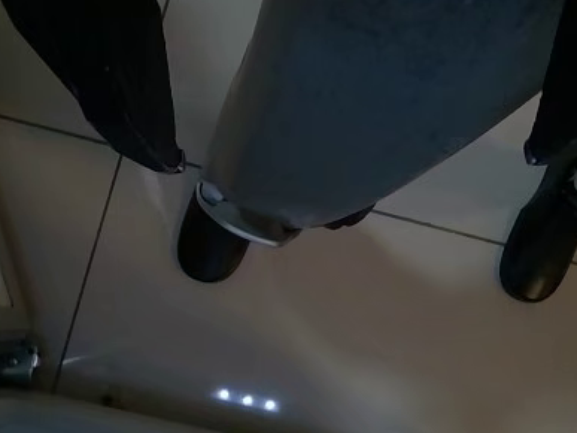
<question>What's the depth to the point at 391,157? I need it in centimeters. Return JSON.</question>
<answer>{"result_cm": 15.7}</answer>
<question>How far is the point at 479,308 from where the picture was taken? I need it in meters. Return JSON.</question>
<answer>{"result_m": 0.609}</answer>
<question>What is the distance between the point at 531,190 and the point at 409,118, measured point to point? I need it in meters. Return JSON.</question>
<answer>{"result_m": 0.551}</answer>
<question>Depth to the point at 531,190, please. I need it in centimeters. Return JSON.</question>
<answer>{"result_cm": 63.5}</answer>
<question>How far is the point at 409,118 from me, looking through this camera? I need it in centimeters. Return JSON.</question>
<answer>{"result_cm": 13.7}</answer>
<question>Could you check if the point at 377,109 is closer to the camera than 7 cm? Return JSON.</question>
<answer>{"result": false}</answer>
